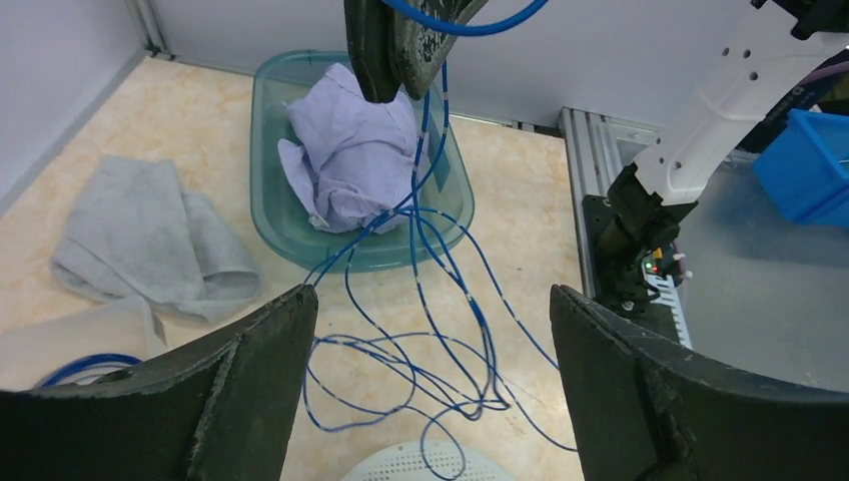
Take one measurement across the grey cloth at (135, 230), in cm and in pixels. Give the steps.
True span ≈ 21.1 cm
Edge pixels: (68, 218), (246, 251)
Span in pixels = √((246 − 68)² + (251 − 218)²) = 181 px
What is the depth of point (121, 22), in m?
0.677
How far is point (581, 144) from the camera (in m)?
0.737
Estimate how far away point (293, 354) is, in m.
0.125
